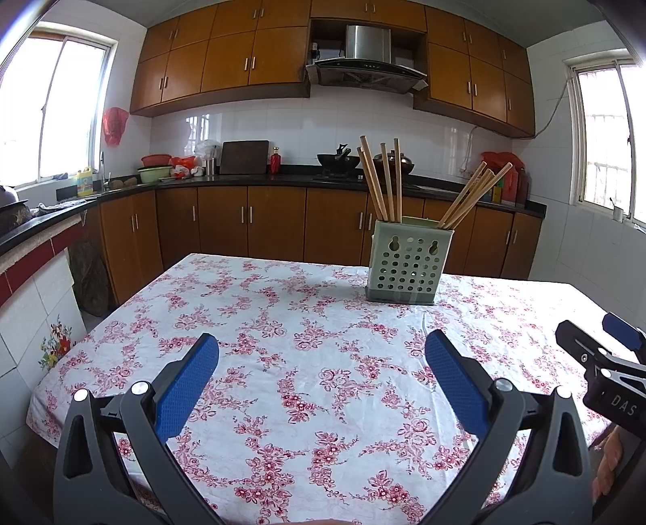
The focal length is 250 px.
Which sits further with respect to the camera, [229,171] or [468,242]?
[229,171]

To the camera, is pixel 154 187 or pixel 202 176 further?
pixel 202 176

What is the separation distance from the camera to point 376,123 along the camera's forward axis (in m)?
1.793

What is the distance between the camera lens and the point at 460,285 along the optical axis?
1.648 feet

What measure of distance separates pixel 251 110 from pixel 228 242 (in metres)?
1.185

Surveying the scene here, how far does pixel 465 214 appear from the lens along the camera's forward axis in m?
0.339

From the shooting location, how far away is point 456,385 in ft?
0.252

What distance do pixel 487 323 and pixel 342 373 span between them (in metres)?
0.282

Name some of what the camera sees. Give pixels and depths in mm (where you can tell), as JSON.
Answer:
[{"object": "floral tablecloth", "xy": [306, 363], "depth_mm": 274}, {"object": "pale green perforated utensil holder", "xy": [408, 265], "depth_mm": 393}, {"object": "tiled low wall", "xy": [32, 306]}]

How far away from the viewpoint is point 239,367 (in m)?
0.255

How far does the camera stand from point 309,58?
1.383m

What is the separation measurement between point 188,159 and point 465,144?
247.3 cm

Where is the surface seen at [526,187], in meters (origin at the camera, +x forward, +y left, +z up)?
(1.537, -1.762, 0.651)

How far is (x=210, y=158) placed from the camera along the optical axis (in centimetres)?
185.0

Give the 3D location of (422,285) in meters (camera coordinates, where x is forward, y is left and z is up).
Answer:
(0.406, -0.174, -0.039)

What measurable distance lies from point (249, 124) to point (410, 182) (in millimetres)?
1461

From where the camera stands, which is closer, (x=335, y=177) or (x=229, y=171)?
(x=335, y=177)

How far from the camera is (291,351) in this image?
292mm
